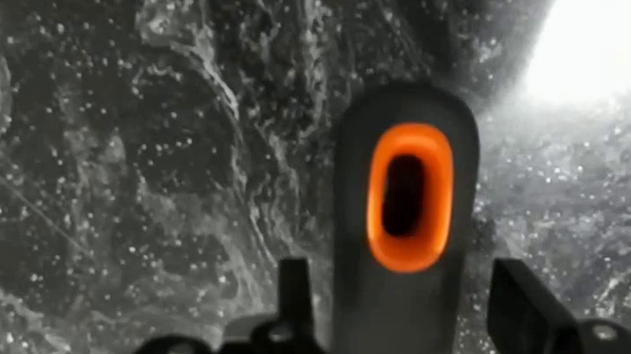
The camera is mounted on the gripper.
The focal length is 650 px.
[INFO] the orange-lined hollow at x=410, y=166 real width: 22 mm
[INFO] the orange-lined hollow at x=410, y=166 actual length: 39 mm
